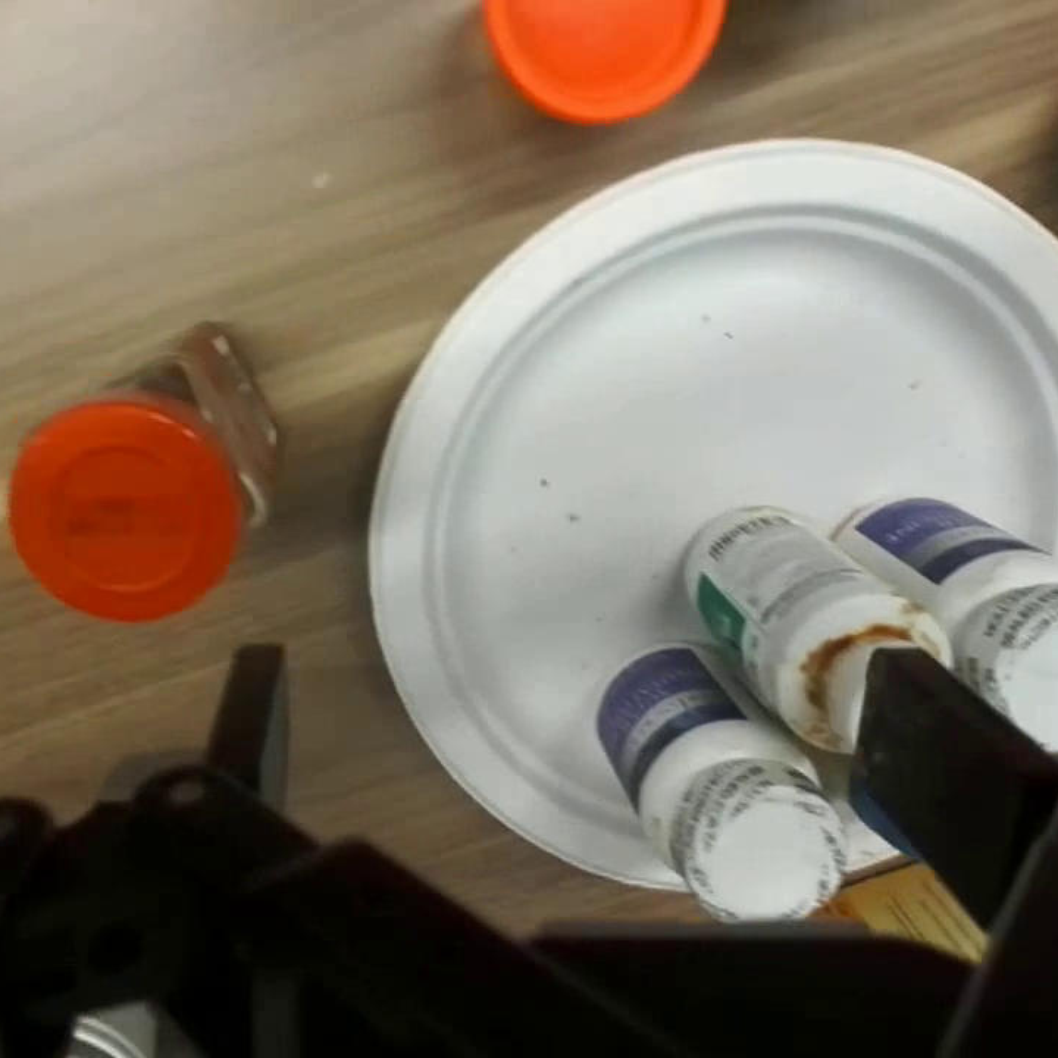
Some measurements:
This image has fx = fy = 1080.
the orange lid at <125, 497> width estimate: 4 cm.
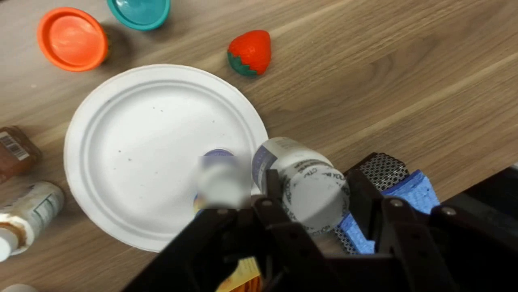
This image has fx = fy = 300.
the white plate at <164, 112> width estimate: 21 cm.
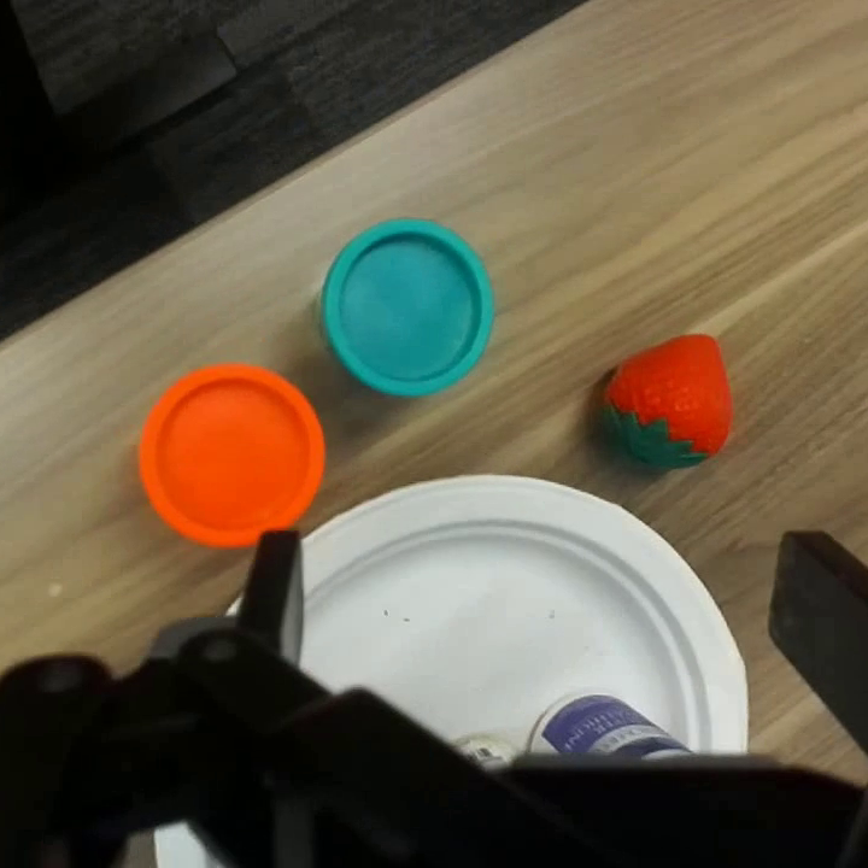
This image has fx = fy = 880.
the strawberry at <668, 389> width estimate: 4 cm.
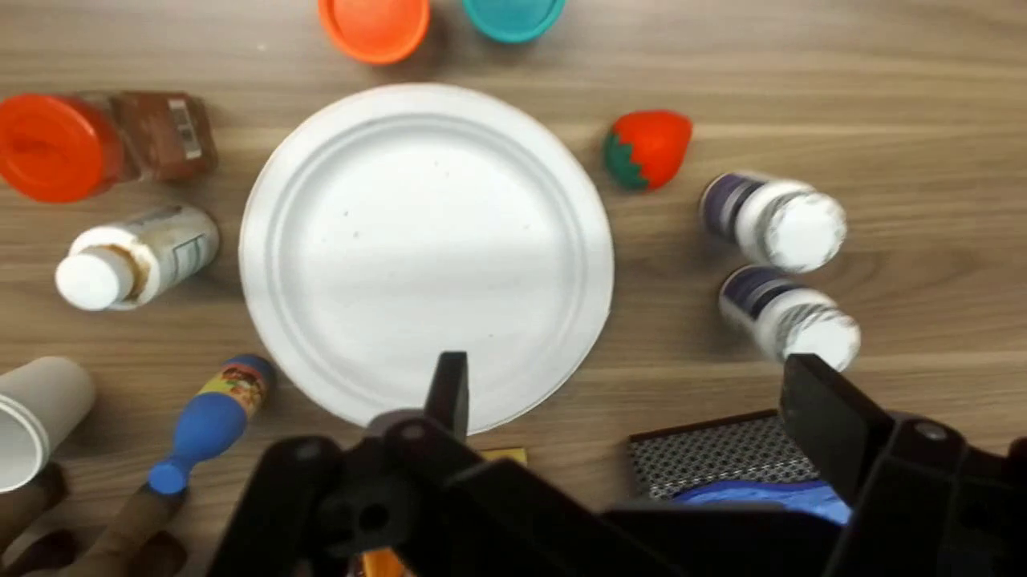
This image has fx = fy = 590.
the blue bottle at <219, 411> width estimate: 3 cm.
